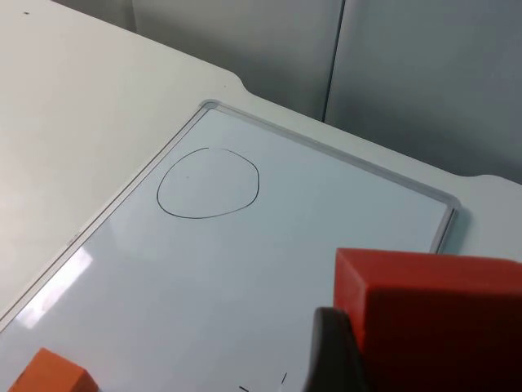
Determine the physical width of the drawn circle. (Unit: cm) Number only. Answer: 13
Estimate how far the red-orange cube at [441, 314] lies from the drawn circle at [207, 183] in the physical scene. (Unit: cm) Number only. Answer: 57
Range to the drawn circle, in cm? Number only. Answer: 65
